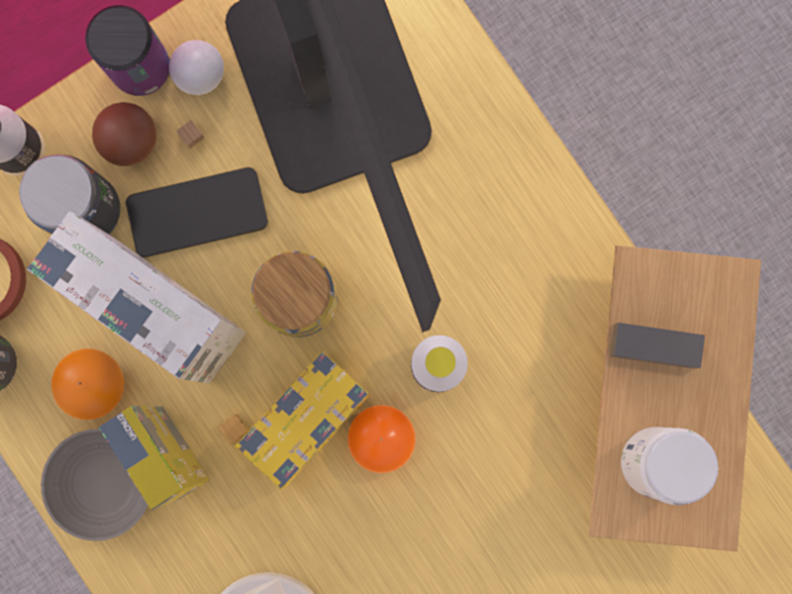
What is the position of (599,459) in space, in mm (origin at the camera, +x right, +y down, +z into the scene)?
(196, 157, 1375)

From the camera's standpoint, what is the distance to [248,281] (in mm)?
1504

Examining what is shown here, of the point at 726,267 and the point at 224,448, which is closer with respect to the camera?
the point at 726,267

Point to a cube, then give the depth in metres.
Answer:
(190,134), 1.497 metres

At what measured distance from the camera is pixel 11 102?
2230mm

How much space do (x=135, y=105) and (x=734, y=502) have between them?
72.2 centimetres

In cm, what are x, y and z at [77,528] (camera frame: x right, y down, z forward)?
(-32.6, 23.7, 146.0)

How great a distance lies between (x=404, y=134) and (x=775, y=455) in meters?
0.515

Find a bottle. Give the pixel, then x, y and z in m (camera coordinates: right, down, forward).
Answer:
[439, 363], at (0.042, 0.065, 1.381)

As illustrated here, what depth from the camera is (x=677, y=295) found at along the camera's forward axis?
138.8 centimetres

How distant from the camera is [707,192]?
2.302 m

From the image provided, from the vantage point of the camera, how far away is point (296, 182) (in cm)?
150.3

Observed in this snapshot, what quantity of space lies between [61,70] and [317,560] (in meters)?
1.082

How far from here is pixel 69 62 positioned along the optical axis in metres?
2.231

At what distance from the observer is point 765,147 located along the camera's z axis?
230.8 cm

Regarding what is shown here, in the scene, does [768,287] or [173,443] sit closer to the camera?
[173,443]

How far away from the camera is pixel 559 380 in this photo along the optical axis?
1.495 meters

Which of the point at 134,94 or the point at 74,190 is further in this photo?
the point at 134,94

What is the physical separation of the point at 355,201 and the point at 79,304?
34.5cm
